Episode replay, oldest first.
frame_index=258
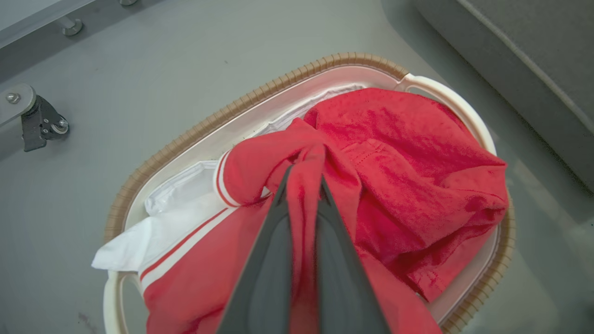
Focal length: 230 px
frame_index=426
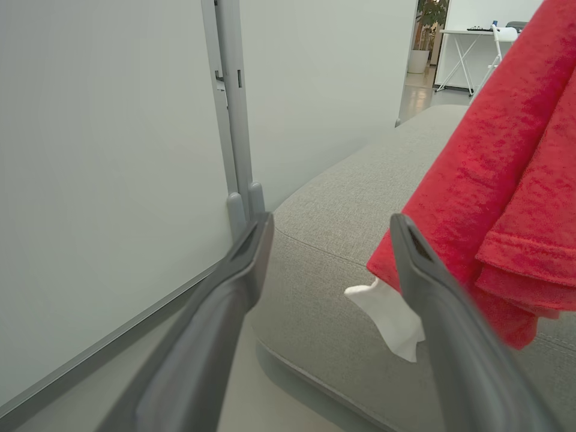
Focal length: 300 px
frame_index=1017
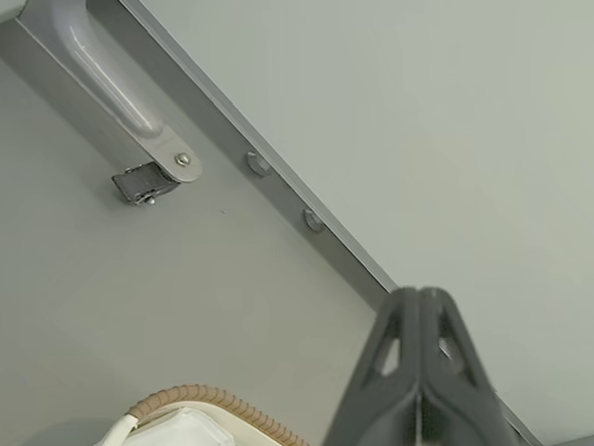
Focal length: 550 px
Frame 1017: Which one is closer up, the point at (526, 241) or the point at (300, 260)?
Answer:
The point at (526, 241)
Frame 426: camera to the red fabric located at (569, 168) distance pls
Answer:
0.121 meters
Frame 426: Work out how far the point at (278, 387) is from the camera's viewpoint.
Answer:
0.547 meters
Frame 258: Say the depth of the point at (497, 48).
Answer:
0.292 meters
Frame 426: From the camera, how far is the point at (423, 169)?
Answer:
0.483 meters
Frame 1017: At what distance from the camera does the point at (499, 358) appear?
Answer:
0.767 meters
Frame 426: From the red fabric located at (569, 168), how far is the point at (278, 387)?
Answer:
0.563 meters
